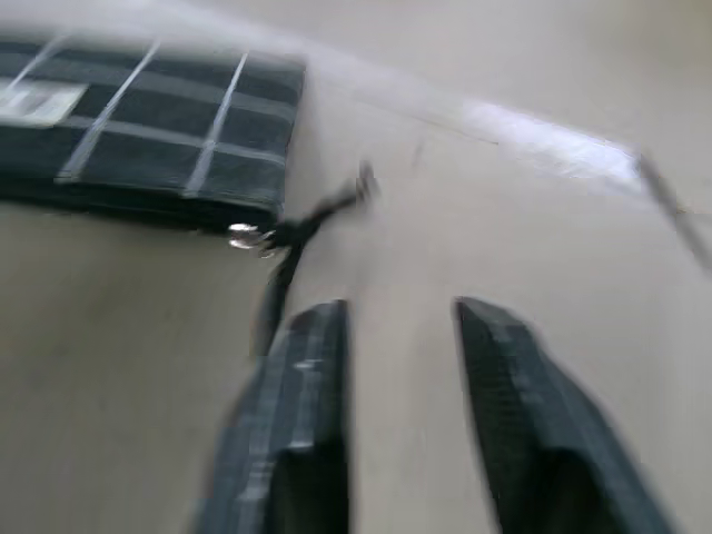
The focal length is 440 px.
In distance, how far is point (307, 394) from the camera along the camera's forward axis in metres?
0.061

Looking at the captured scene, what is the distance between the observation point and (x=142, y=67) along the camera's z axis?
193mm

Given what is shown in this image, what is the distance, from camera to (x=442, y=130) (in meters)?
0.200

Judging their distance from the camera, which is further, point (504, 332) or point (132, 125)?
point (132, 125)

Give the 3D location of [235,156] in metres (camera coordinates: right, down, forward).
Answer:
(-0.043, -0.041, 0.163)

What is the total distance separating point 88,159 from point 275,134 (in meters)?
0.068

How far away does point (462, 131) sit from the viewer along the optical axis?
0.201 meters

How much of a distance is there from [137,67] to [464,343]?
189 mm

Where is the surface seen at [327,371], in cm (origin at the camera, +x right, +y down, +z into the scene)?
(-0.3, 1.6, 6.7)

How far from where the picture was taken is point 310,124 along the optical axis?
0.653 feet

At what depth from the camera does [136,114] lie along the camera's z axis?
0.172m

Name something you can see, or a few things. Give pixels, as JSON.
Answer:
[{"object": "black pull cord", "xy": [317, 211]}]

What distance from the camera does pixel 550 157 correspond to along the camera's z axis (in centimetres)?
19.9

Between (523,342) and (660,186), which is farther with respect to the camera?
(660,186)

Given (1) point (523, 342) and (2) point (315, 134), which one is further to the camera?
(2) point (315, 134)

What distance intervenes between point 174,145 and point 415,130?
103 mm

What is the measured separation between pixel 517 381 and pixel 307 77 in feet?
0.617

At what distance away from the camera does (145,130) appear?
16.6 cm
